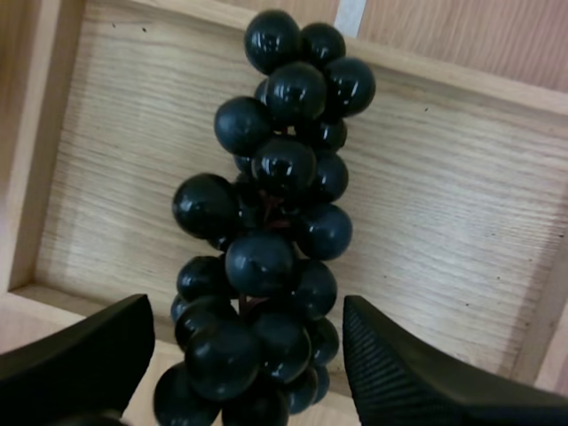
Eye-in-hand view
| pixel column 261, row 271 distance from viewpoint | 101 mm |
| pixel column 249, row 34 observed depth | 116 mm |
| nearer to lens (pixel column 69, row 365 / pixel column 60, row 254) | pixel column 69, row 365 |
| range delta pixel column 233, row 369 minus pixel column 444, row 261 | -74 mm |
